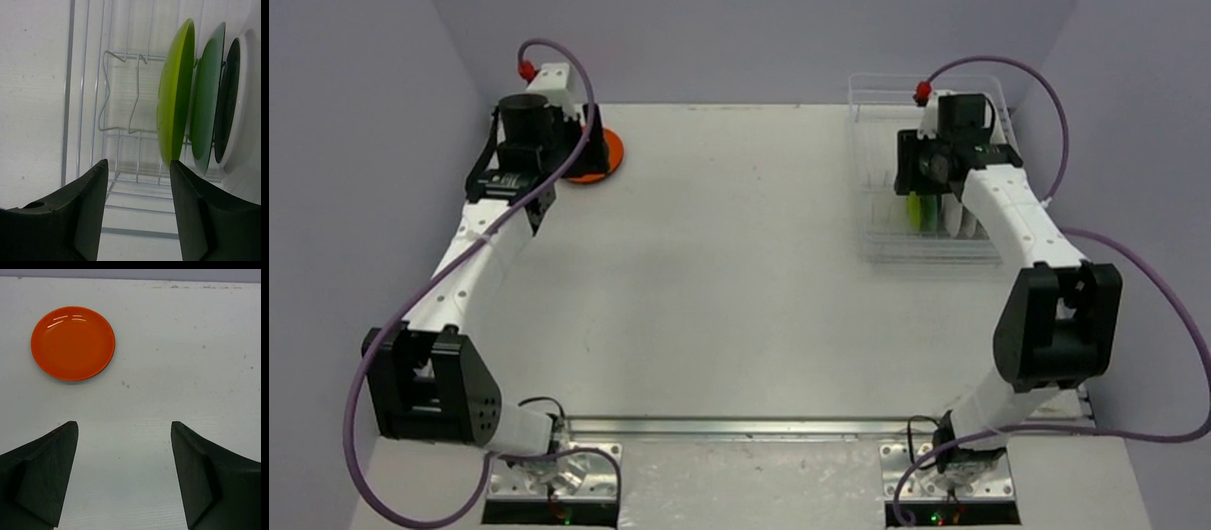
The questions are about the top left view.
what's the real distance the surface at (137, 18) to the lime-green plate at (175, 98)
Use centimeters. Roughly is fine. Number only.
18

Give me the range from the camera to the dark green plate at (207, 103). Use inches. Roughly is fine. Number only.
6

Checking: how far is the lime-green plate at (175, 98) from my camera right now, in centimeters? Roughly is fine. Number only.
15

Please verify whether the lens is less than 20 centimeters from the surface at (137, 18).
Nope.

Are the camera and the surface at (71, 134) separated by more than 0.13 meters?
Yep.

